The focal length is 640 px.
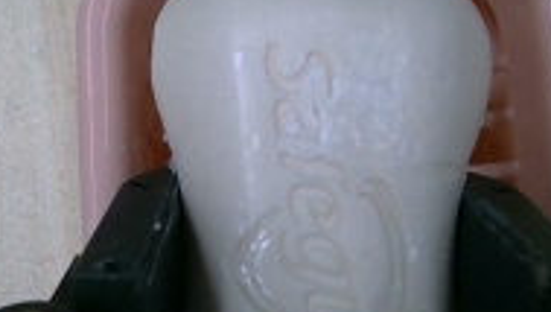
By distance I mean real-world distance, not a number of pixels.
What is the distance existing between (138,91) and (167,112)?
0.027 m

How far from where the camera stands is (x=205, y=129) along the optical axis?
7.6 cm

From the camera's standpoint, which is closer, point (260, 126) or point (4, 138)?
point (260, 126)

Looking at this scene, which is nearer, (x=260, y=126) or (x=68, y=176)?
(x=260, y=126)

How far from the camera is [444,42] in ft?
0.252

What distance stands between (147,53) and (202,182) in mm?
40

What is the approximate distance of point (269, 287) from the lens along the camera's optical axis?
0.071m

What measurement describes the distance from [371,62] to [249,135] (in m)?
0.016

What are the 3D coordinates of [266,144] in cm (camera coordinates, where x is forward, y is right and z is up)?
(7.3, -0.1, 0.1)

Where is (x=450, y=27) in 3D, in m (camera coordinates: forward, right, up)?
(0.078, 0.021, 0.015)

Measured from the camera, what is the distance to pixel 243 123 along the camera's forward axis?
0.073 meters

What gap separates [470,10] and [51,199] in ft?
0.310

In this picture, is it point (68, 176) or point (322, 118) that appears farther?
point (68, 176)

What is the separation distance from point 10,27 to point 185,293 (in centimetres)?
8.8

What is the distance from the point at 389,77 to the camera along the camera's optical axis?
0.074 meters

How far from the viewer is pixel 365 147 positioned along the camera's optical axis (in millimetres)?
73

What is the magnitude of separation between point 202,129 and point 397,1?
0.028m

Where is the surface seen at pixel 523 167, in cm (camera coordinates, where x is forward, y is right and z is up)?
(11.4, 4.4, -0.2)

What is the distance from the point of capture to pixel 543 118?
0.359 feet

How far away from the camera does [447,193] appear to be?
0.077 meters

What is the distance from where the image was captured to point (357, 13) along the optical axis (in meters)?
0.075
